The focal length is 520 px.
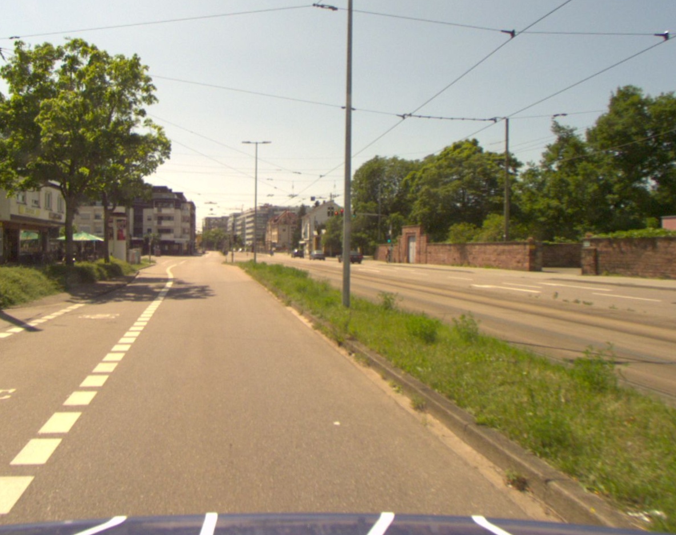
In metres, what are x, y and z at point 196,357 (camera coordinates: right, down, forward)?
(-2.23, 1.38, 7.67)

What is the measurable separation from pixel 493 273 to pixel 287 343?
27.2 meters

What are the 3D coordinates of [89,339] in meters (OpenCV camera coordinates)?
(-4.75, 1.37, 9.06)

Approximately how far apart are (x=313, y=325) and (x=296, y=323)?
2.64ft

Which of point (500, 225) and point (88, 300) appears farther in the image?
point (500, 225)

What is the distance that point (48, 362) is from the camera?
6.96m

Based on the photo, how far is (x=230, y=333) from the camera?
9.63 metres

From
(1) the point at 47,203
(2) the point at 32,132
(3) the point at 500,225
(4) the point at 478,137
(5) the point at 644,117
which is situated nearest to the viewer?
(2) the point at 32,132

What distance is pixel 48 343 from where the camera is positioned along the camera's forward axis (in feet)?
28.0

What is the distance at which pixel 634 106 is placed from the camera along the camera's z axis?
52032mm

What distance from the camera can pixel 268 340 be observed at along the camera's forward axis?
906 centimetres

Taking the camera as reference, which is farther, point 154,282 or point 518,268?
point 518,268

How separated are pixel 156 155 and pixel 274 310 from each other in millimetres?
12399

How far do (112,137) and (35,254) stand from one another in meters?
24.0

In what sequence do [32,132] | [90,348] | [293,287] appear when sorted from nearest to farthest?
1. [90,348]
2. [293,287]
3. [32,132]

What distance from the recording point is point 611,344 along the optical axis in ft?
34.6

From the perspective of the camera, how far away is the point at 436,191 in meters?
61.1

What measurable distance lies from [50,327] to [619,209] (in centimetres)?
5173

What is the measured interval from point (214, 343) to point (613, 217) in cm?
5284

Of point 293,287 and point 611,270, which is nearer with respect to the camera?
point 293,287

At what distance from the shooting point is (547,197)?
192 ft

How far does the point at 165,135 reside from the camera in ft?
76.6

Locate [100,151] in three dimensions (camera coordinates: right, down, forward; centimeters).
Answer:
(-904, -437, 1799)
